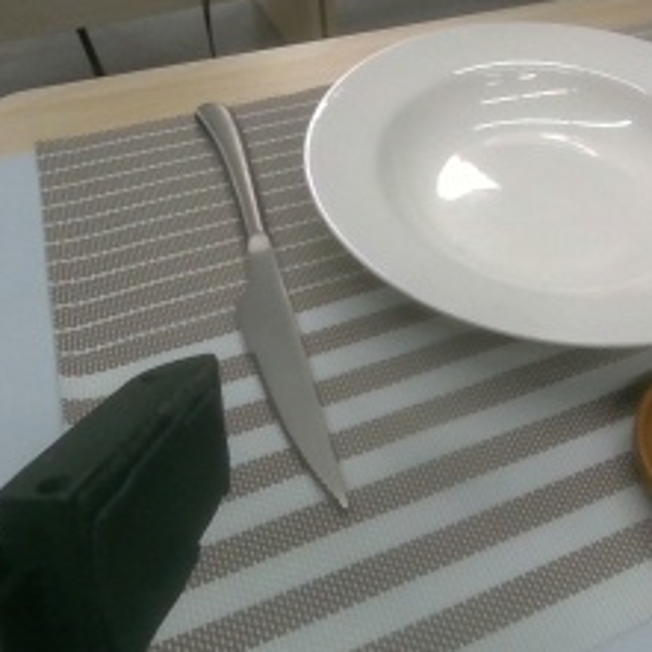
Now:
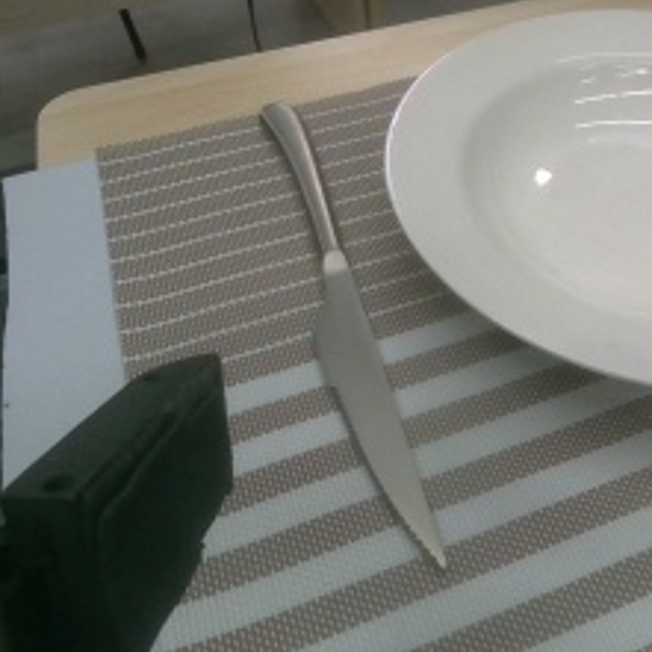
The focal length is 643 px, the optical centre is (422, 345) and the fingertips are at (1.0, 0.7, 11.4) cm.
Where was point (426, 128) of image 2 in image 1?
[343, 127]
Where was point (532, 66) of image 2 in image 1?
[442, 70]
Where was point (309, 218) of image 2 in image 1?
[238, 206]
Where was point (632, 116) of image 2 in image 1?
[533, 115]
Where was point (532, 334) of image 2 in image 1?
[445, 306]
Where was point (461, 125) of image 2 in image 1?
[377, 125]
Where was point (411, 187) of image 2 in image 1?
[330, 179]
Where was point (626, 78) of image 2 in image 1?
[526, 81]
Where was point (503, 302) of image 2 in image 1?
[416, 279]
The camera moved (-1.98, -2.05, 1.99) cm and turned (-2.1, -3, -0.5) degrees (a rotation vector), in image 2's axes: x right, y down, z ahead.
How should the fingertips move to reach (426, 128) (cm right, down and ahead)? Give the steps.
Match in image 1: (343, 127)
Lens distortion: small
Without the rotation = (343, 127) rotated by (2.1, 3, 0.5) degrees = (378, 101)
Parallax in x = 378 - 426 = -48 px
Pixels from centre = 378 - 422 = -44 px
Depth = (focal length * move right - pixels from centre * move ahead) / parallax = (643 * (-1.98) - (-44) * 1.99) / (-48) = (-1273.14 - (-87.56)) / (-48) = -1185.58 / (-48) = 24.7 cm
Right of the camera = (x - centre x) * depth / focal length = (426 - 422) * 24.7 / 643 = 0.2 cm
Down from the camera = (y - centre y) * depth / focal length = (128 - 345) * 24.7 / 643 = -8.3 cm
From the fingertips = (right, down, depth) - fingertips = (0.2, -8.3, 24.7) - (1.0, 0.7, 11.4) = (-0.8, -9.0, 13.3) cm
Between the fingers? no
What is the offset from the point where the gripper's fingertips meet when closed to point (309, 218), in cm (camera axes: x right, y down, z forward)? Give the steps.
Match in image 1: (238, 206)
Lens distortion: small
Without the rotation = (238, 206) rotated by (2.1, 3, 0.5) degrees = (274, 182)
Parallax in y = 182 - 218 = -36 px
Pixels from centre = 182 - 345 = -163 px
Depth = (focal length * move down - pixels from centre * move ahead) / parallax = (643 * (-2.05) - (-163) * 1.99) / (-36) = (-1318.15 - (-324.37)) / (-36) = -993.78 / (-36) = 27.6 cm
Right of the camera = (x - centre x) * depth / focal length = (309 - 422) * 27.6 / 643 = -4.9 cm
Down from the camera = (y - centre y) * depth / focal length = (218 - 345) * 27.6 / 643 = -5.5 cm
From the fingertips = (right, down, depth) - fingertips = (-4.9, -5.5, 27.6) - (1.0, 0.7, 11.4) = (-5.9, -6.2, 16.2) cm
Between the fingers? no
